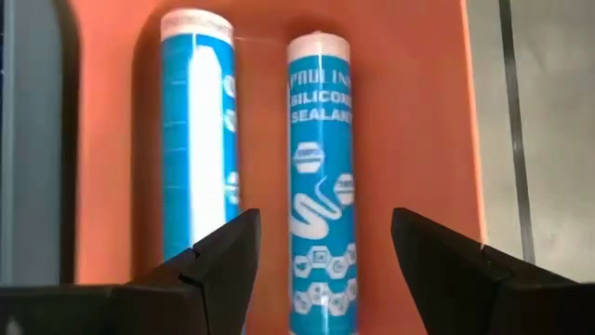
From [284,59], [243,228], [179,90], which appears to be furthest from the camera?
[284,59]

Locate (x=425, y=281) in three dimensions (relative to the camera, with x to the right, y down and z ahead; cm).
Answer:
(3.3, 3.1, 8.3)

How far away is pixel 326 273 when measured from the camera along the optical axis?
178 mm

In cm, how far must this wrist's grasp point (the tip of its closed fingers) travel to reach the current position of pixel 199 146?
9.8

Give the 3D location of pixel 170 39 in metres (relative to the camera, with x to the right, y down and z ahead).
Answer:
(-0.080, -0.076, 0.178)

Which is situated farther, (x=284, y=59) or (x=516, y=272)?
(x=284, y=59)

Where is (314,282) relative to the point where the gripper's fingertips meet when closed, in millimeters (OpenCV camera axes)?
(-5, 49, 69)

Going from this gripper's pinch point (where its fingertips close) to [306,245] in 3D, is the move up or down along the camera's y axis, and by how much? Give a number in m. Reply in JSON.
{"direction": "down", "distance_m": 0.028}

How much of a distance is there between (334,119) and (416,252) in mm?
117

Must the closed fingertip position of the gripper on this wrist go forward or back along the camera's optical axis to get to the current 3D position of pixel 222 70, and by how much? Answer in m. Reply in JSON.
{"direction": "forward", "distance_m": 0.073}

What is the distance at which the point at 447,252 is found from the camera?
2.86 inches

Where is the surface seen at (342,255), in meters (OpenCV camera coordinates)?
(0.022, 0.053, 0.182)

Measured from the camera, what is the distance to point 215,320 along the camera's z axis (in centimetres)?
6.5

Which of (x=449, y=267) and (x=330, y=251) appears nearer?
(x=449, y=267)

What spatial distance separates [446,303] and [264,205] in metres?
0.148

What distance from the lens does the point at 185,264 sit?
65 mm

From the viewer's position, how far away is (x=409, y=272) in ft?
0.301

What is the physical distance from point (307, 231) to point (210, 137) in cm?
7.9

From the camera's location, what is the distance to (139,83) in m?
0.192

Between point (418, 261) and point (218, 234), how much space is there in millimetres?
57

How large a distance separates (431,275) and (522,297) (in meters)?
0.029

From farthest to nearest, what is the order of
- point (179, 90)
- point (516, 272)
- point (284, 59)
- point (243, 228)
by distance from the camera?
point (284, 59), point (179, 90), point (243, 228), point (516, 272)

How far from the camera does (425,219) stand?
0.093m

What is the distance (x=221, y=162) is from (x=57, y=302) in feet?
0.468

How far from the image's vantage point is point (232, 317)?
0.076 metres

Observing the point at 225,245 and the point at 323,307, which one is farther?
the point at 323,307

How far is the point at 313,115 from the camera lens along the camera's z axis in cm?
18.8
